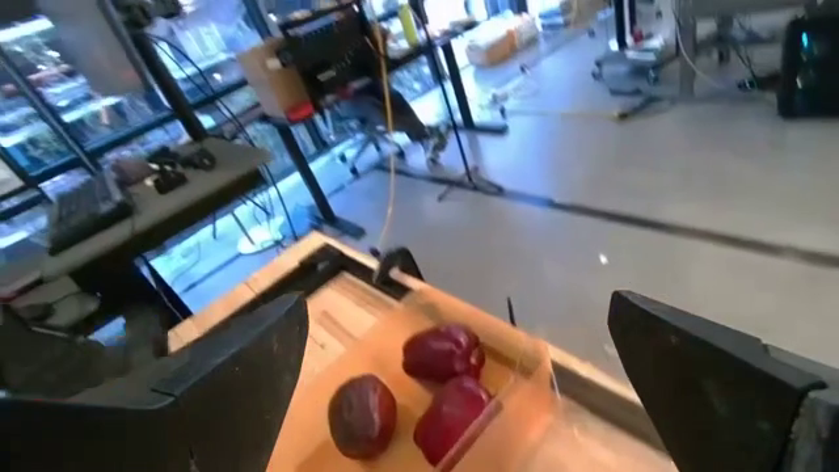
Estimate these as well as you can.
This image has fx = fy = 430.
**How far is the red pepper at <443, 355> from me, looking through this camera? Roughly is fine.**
0.42 m

